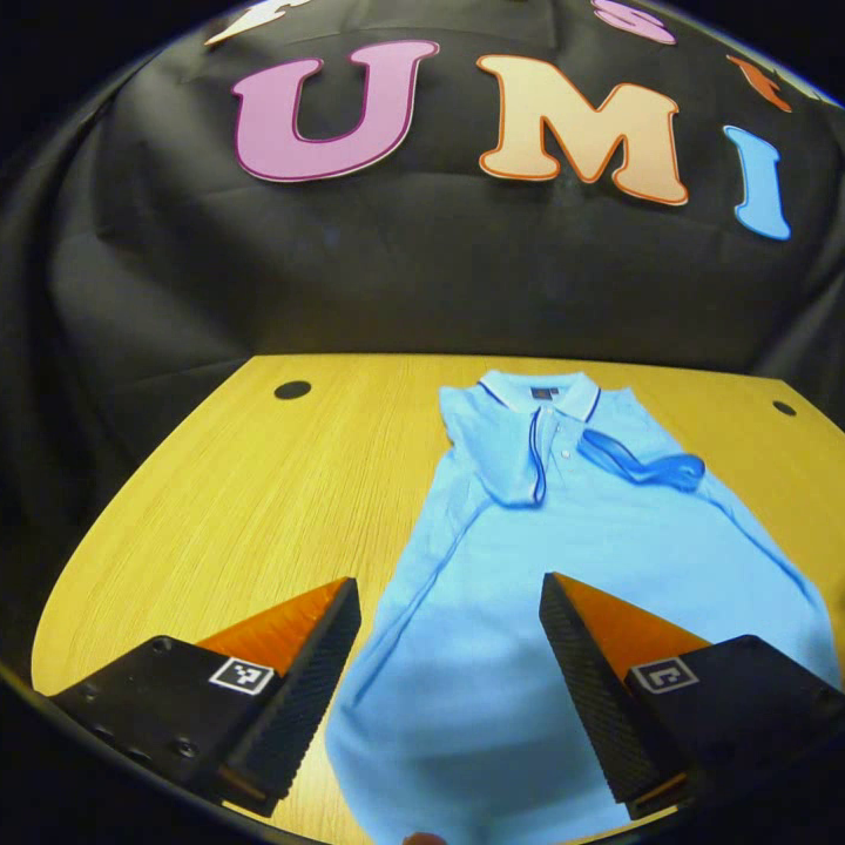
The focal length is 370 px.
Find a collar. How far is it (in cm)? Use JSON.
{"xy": [513, 389], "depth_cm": 50.6}
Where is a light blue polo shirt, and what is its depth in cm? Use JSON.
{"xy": [570, 494], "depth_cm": 31.8}
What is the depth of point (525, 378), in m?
0.533
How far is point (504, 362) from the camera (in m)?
0.595
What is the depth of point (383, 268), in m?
0.504
